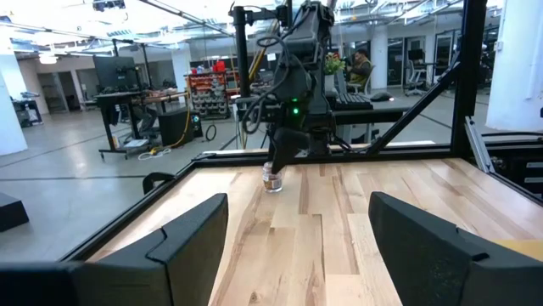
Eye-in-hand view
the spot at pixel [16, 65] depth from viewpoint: 516 cm
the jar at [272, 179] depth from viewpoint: 60 cm
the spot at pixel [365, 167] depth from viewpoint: 71 cm
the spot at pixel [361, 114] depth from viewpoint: 118 cm
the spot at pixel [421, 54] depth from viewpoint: 477 cm
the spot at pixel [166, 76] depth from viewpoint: 522 cm
